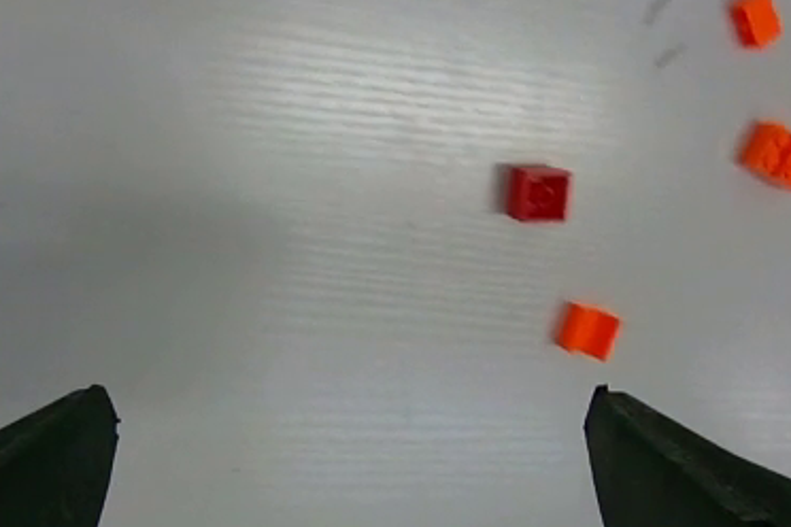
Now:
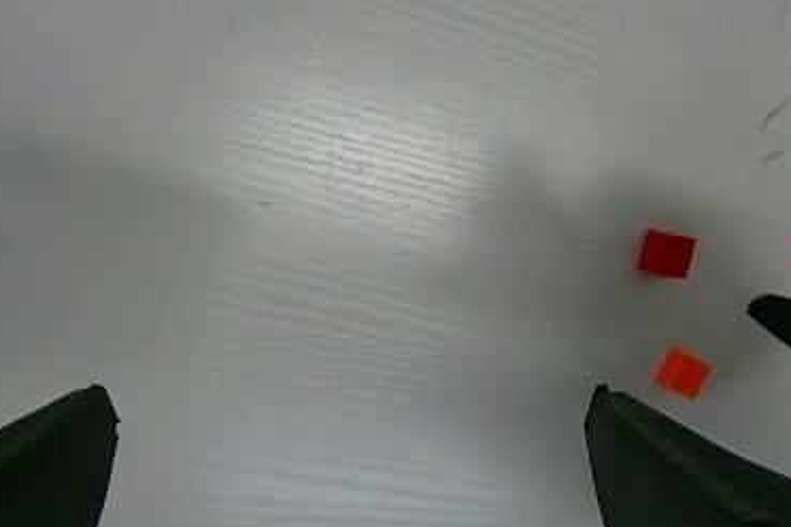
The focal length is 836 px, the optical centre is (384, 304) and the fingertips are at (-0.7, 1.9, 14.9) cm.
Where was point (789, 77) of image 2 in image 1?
out of view
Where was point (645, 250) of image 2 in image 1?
[512, 192]
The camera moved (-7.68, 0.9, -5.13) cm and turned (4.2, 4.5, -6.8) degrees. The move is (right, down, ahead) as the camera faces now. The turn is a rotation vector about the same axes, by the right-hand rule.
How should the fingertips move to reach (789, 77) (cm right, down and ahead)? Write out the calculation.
Same point in image 1: out of view, so can't triangulate
Depth ≈ 32.2 cm
Right of the camera ≈ 15.8 cm
Down from the camera ≈ -8.8 cm
From the fingertips = (right, down, depth) - fingertips = (15.8, -8.8, 32.2) - (-0.7, 1.9, 14.9) = (16.5, -10.7, 17.3) cm
Between the fingers? no
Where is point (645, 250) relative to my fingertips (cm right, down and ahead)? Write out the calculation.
Same point in image 1: (512, 192)
Lens distortion: small
With the camera's turn undone = (512, 192) rotated by (-4.2, -4.5, 6.8) degrees = (454, 266)
Disparity in x = 454 - 645 = -191 px
Pixels from centre = 454 - 384 = 70 px
Depth = (focal length · move right - pixels from centre · move ahead) / disparity = (836 · (-7.68) - 70 · (-5.13)) / (-191) = (-6420.48 - (-359.1)) / (-191) = -6061.38 / (-191) = 31.7 cm
Right of the camera = (x - centre x) · depth / focal length = (645 - 384) · 31.7 / 836 = 9.9 cm
Down from the camera = (y - centre y) · depth / focal length = (250 - 304) · 31.7 / 836 = -2.0 cm
From the fingertips = (right, down, depth) - fingertips = (9.9, -2.0, 31.7) - (-0.7, 1.9, 14.9) = (10.6, -3.9, 16.8) cm
Between the fingers? no
